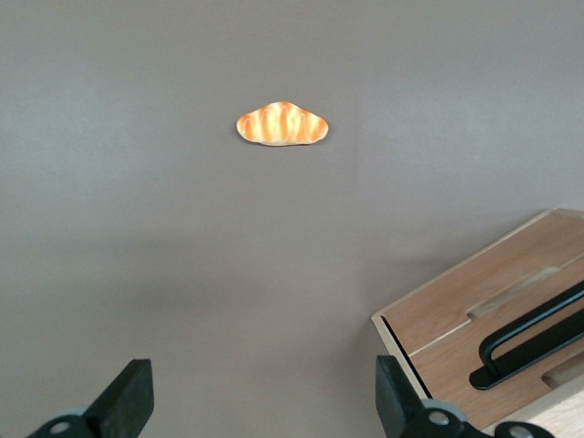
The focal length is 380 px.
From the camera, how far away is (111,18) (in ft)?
1.88

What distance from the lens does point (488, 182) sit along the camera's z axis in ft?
1.95

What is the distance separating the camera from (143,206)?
0.60 meters

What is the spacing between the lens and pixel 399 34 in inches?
22.52

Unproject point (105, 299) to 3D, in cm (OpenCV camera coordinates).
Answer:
(-30.9, 13.3, 62.3)

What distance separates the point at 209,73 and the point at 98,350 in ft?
1.60

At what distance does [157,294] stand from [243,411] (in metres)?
0.25

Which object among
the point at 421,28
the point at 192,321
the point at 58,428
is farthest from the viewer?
the point at 192,321

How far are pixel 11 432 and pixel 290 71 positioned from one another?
2.541 ft

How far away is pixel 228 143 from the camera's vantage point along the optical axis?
59.2 cm

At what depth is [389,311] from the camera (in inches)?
23.45

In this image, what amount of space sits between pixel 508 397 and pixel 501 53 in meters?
0.49

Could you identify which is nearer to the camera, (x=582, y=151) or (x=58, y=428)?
(x=58, y=428)

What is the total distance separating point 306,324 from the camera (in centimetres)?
62.3

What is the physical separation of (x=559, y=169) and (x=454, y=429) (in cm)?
63.4

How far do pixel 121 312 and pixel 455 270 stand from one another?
543mm

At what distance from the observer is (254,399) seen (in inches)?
25.23

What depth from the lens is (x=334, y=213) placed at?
0.60 m

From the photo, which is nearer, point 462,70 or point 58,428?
point 58,428

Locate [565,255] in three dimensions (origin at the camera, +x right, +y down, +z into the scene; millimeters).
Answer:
(336, 44, 464)

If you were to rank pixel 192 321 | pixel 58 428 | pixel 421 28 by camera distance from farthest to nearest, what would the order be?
pixel 192 321
pixel 421 28
pixel 58 428

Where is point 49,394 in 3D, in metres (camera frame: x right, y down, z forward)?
(-0.418, 0.303, 0.644)

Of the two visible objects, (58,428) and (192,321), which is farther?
(192,321)
